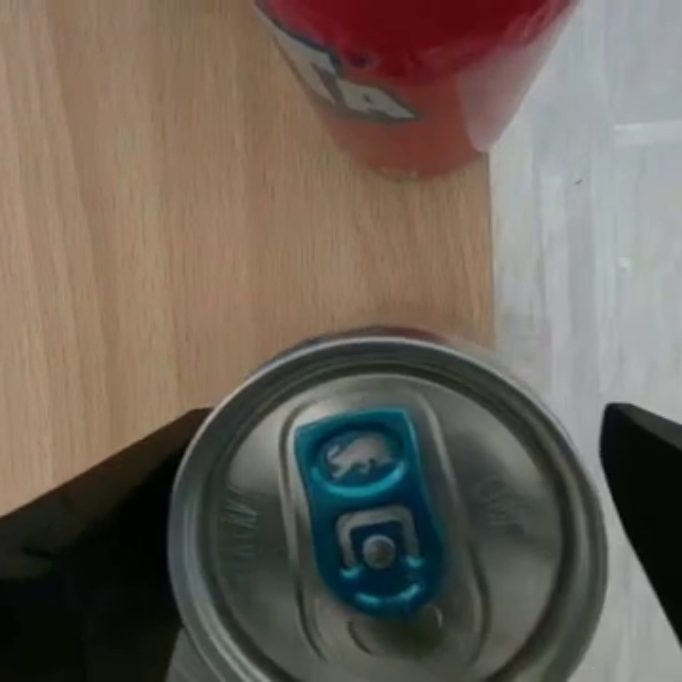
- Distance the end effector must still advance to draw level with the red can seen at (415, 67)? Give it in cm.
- ~0.7 centimeters
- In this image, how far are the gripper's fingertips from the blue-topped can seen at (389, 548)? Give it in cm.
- ~3.9 centimeters
